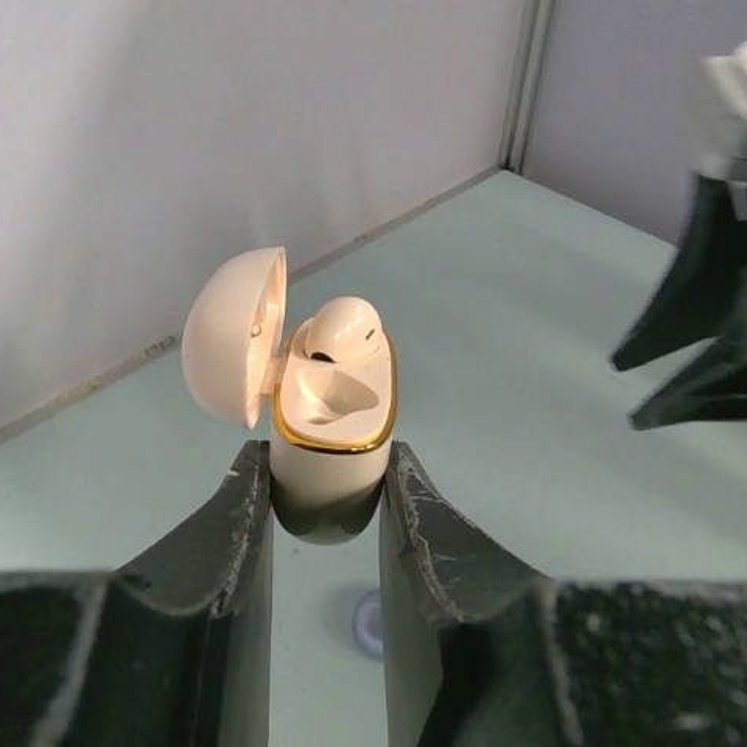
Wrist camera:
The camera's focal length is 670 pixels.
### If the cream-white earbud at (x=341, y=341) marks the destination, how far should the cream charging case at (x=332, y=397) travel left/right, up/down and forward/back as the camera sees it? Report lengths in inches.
0.1 inches to the right, 0.4 inches up, 0.0 inches forward

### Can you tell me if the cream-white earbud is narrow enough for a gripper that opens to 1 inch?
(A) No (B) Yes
B

